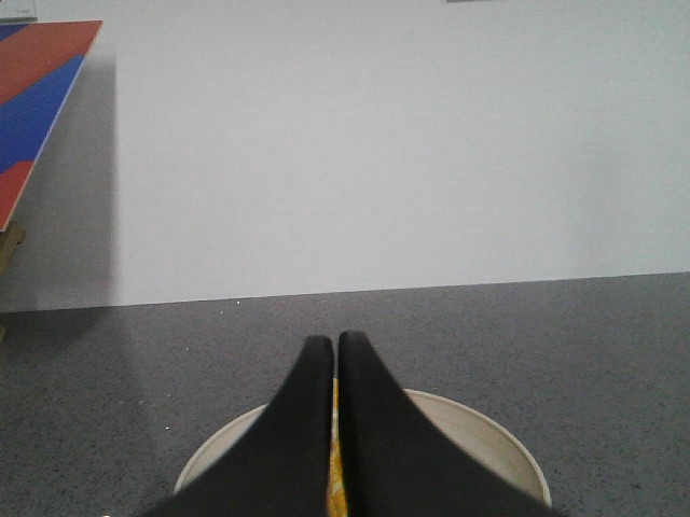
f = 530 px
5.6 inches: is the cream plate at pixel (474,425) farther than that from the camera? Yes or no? yes
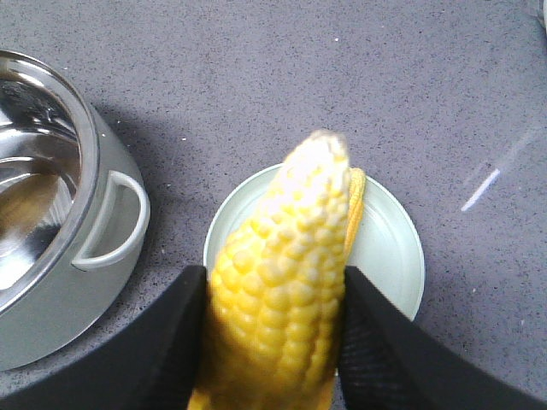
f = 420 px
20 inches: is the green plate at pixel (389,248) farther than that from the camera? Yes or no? no
